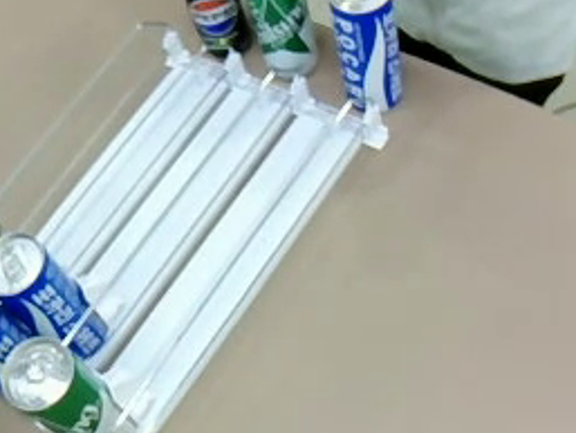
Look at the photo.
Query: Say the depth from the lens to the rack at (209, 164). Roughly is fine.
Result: Looks like 29 inches.
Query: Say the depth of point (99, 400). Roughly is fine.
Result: Looks like 21 inches.
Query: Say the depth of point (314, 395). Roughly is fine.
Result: Looks like 24 inches.
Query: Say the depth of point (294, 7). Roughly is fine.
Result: Looks like 28 inches.
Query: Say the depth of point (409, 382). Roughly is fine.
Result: Looks like 24 inches.
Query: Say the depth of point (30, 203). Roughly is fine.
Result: Looks like 30 inches.
